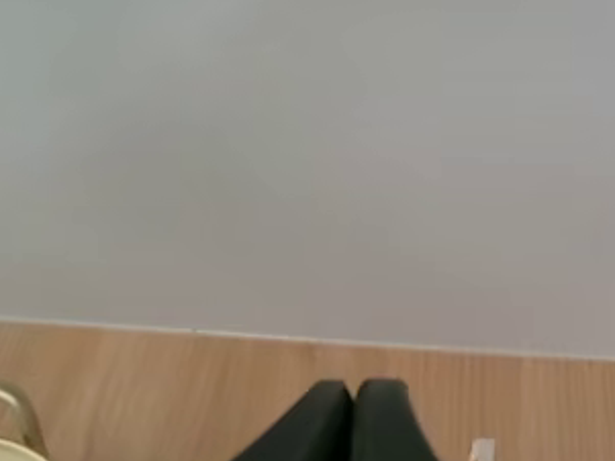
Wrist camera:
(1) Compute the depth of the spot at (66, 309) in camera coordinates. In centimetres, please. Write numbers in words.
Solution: Fifty-four centimetres.
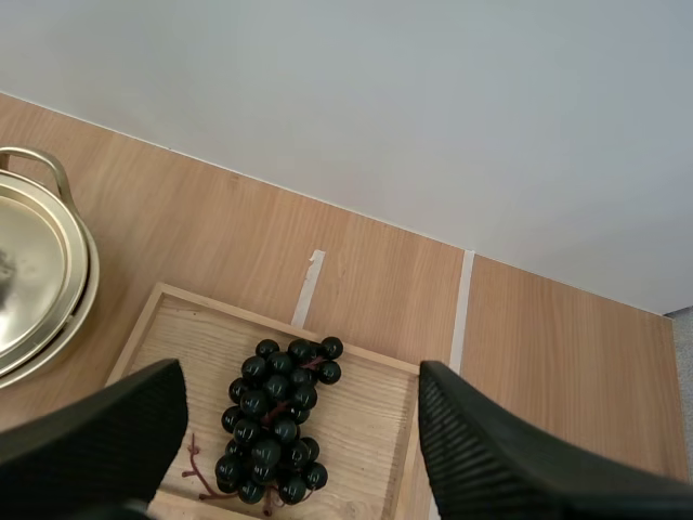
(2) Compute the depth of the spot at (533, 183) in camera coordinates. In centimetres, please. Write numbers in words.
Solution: Thirty-six centimetres.
